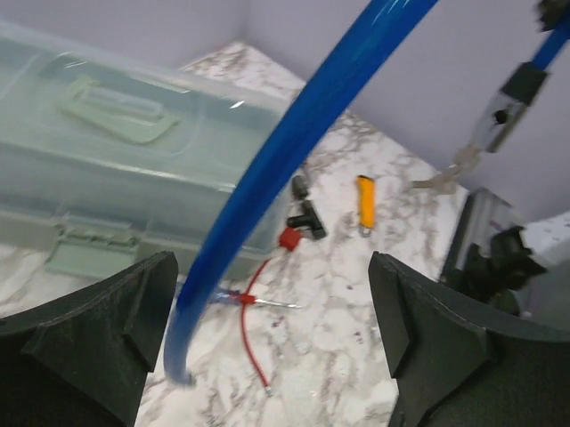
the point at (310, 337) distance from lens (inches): 20.8
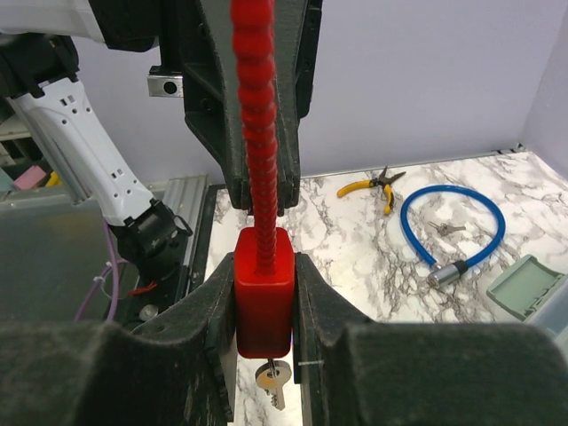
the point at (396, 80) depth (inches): 27.7
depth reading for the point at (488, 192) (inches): 26.7
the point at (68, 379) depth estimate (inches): 1.3
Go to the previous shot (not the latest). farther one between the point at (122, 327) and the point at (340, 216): point at (340, 216)
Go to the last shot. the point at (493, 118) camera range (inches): 30.6
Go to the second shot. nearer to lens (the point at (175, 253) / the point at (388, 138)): point at (175, 253)
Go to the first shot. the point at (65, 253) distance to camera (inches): 15.5
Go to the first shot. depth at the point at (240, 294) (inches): 20.3
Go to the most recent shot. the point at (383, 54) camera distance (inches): 26.3
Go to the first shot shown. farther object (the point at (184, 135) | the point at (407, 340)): point at (184, 135)
